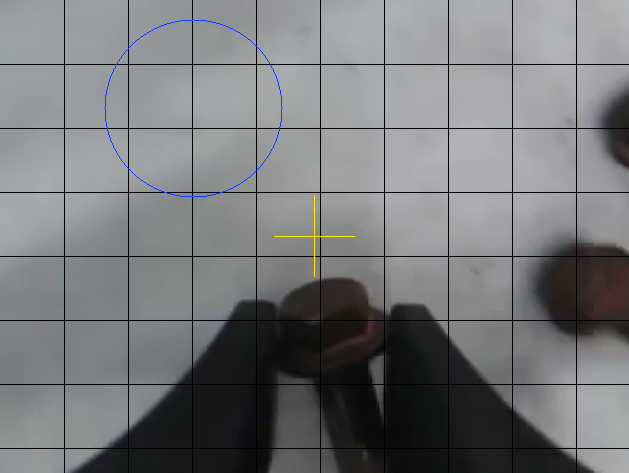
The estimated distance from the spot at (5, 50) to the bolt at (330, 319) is sixty-nine millimetres.
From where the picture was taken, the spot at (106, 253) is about one hundred twenty-four millimetres away.
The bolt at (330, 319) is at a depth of one hundred fourteen millimetres.
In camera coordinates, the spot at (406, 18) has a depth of one hundred thirty millimetres.
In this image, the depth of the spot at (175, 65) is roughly one hundred twenty-one millimetres.
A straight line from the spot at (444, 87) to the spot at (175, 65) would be fifty-two millimetres long.
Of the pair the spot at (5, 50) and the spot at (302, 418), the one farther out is the spot at (302, 418).
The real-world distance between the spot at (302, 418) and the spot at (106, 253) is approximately forty-nine millimetres.
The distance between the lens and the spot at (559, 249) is one hundred forty-nine millimetres.
